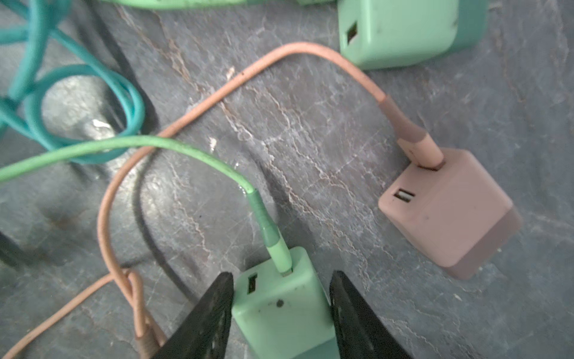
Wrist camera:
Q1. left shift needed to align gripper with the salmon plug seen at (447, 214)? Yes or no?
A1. no

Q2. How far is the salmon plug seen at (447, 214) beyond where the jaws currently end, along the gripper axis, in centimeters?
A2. 1.0 centimeters

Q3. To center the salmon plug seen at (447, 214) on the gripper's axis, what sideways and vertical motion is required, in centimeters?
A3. right: 7.2 centimeters, up: 3.3 centimeters

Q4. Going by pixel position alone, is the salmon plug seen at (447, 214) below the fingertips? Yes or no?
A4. no

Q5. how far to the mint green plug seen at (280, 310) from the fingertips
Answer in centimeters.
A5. 1.6 centimeters

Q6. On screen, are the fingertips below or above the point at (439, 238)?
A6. below

